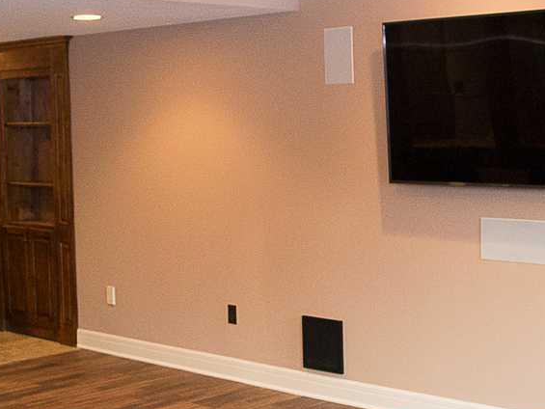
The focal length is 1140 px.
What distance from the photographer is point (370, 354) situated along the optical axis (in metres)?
6.25

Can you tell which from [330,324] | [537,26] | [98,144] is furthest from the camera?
[98,144]

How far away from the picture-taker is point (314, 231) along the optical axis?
649 centimetres

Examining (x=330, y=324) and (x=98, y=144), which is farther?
(x=98, y=144)

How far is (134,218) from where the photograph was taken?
760cm

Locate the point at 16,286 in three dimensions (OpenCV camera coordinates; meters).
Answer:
(-1.93, 0.62, 8.69)

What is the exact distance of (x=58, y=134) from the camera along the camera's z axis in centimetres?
810

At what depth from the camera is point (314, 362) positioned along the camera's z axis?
21.4 ft

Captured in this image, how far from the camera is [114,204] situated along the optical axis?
7.75 m

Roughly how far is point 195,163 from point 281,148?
2.47 feet

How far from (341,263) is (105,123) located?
7.31ft

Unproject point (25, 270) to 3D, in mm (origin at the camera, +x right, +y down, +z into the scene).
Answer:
(-1845, 496, 8591)

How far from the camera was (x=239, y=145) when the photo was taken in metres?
6.86

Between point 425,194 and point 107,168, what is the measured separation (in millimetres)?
2684

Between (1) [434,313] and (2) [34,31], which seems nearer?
(1) [434,313]

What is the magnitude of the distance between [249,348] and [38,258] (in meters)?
2.27

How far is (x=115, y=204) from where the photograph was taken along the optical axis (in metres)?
7.74

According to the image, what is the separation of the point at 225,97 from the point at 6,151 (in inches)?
98.2

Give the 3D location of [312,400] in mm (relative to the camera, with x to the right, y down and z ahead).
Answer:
(226, 1115, 6448)

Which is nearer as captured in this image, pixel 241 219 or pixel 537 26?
pixel 537 26

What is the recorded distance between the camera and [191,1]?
19.4ft

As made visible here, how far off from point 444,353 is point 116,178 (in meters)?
2.82

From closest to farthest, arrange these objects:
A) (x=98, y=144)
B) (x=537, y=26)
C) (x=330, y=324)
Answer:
(x=537, y=26) → (x=330, y=324) → (x=98, y=144)
